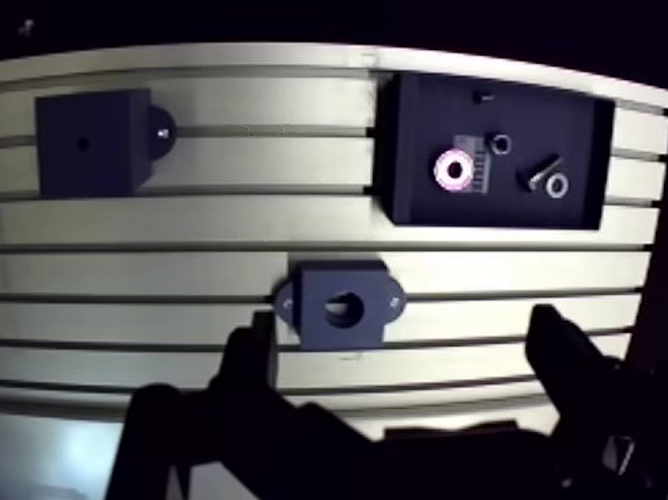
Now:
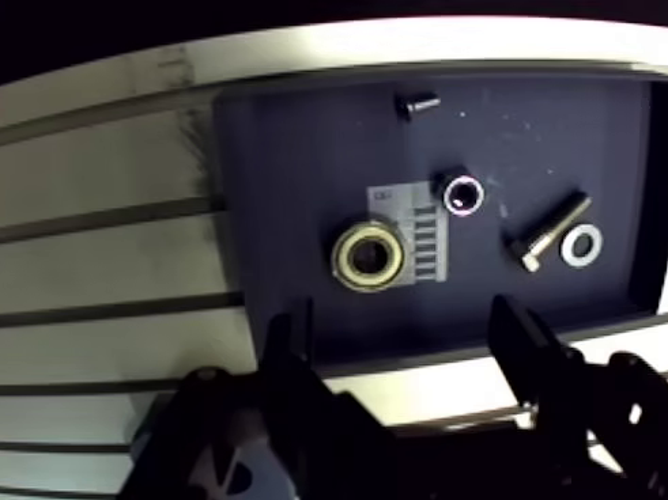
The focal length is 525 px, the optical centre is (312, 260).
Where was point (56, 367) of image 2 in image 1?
[240, 228]
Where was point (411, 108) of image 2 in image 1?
[483, 98]
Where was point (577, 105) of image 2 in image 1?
[557, 109]
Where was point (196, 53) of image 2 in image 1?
[382, 53]
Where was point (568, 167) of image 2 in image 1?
[551, 141]
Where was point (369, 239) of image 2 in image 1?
[455, 160]
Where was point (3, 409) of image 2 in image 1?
[177, 264]
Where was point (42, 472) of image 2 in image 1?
[186, 324]
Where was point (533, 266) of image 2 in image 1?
[533, 187]
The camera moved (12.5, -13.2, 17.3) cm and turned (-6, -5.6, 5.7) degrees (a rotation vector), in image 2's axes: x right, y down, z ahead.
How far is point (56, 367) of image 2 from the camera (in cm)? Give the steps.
Match in image 1: (240, 228)
Lens distortion: too large to triangulate
Estimated depth: about 27.1 cm
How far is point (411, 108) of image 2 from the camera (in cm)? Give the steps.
Match in image 1: (483, 98)
Lens distortion: too large to triangulate
Estimated depth: about 20.2 cm
